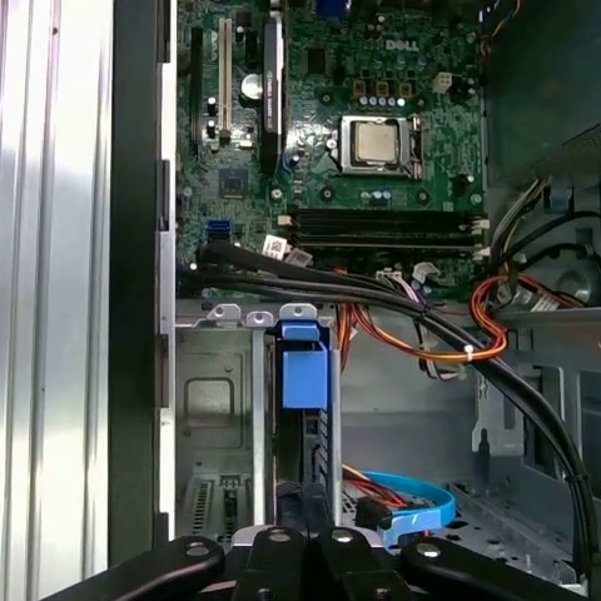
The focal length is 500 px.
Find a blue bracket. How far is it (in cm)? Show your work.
Pixel: (306, 368)
Opposite edges: (304, 321), (305, 408)
Size in pixels = sqrt((305 - 304)^2 + (408 - 321)^2) = 87 px
Physical size ≈ 4.0 cm
Depth = focal length * physical size / size in pixels = 500 * 4.0 / 87 = 23.0 cm
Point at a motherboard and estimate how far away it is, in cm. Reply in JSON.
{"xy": [331, 113], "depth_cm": 38.0}
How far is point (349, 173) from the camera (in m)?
0.375
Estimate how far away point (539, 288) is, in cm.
34.6
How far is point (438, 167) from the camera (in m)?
0.386
